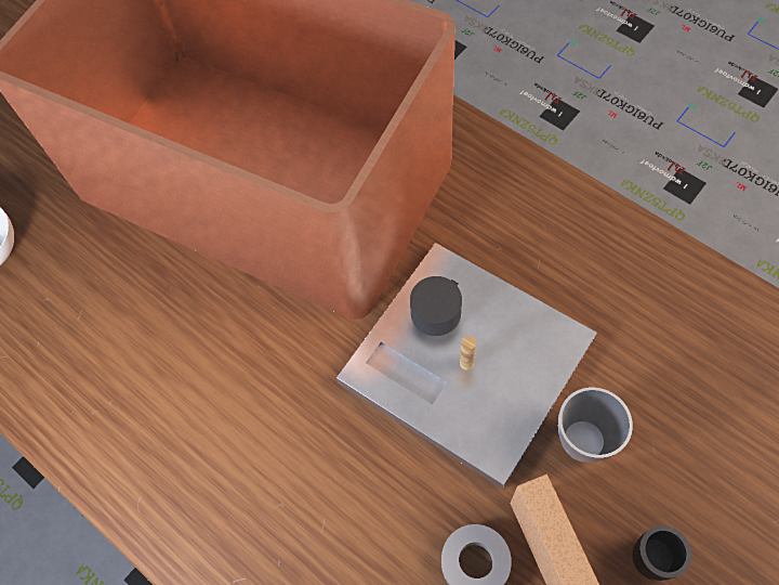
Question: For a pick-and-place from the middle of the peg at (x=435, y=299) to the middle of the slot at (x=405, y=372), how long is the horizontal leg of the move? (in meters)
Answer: 0.074 m

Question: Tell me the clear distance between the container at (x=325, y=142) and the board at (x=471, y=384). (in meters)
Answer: 0.018 m

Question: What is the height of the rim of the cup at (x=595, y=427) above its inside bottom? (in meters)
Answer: 0.063 m

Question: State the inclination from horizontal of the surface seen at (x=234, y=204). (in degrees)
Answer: 90 degrees

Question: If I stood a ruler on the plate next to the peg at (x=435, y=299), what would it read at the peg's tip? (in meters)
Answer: 0.033 m

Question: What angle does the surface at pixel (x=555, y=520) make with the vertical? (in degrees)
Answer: 90 degrees

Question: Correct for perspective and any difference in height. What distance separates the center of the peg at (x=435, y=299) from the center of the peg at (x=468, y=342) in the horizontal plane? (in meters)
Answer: 0.065 m

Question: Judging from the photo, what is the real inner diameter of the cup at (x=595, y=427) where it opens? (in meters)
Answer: 0.061 m

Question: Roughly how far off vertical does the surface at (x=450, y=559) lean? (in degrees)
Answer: 90 degrees

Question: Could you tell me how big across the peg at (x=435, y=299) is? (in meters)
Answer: 0.054 m

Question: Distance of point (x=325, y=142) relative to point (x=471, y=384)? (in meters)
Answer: 0.352 m

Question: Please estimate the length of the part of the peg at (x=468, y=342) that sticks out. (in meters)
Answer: 0.057 m

